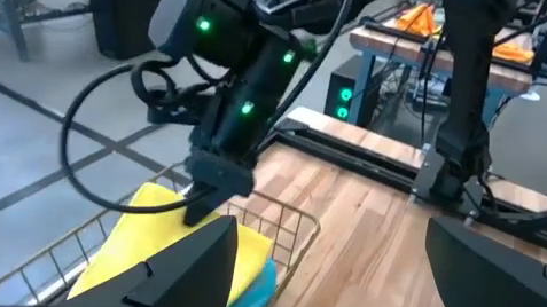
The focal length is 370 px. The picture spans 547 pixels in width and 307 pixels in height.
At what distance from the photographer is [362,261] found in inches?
21.71

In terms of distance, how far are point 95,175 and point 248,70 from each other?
1969mm

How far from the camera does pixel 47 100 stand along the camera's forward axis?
8.757 feet

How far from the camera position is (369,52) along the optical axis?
1.694 metres

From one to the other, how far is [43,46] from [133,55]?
767 mm

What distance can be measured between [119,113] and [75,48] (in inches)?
51.69

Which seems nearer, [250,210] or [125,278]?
[125,278]

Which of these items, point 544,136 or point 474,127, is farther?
point 544,136

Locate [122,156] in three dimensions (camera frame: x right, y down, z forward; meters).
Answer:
(-0.865, 0.019, 2.218)

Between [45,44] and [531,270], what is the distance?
4.097 meters

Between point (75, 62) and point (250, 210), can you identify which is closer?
point (250, 210)

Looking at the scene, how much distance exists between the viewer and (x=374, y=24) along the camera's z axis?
176.6 cm

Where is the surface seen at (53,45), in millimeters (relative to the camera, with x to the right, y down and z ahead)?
(-1945, -959, 3502)

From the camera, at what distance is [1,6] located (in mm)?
2945

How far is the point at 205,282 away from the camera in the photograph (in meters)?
0.080

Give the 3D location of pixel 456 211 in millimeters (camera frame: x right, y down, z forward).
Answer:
(336, 106, 649)

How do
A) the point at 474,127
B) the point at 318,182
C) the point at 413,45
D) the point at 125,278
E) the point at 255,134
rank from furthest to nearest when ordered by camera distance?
the point at 413,45 → the point at 318,182 → the point at 474,127 → the point at 255,134 → the point at 125,278

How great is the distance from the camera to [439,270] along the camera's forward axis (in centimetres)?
9.4

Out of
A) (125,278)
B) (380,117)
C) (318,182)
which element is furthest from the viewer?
(380,117)

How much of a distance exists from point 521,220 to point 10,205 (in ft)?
6.709

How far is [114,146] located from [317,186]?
6.227 feet

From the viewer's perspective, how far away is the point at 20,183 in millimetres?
1939

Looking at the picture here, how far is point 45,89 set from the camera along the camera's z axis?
9.175ft
